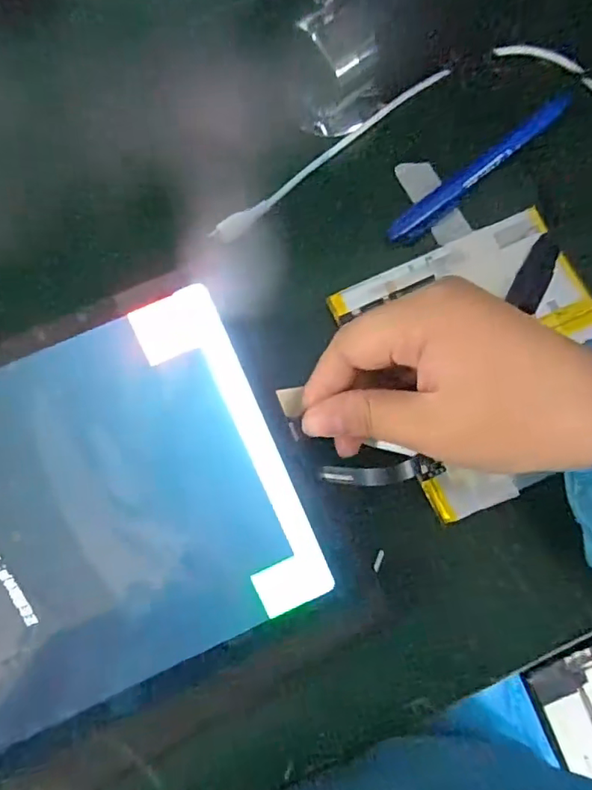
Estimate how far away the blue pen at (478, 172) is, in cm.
30.1
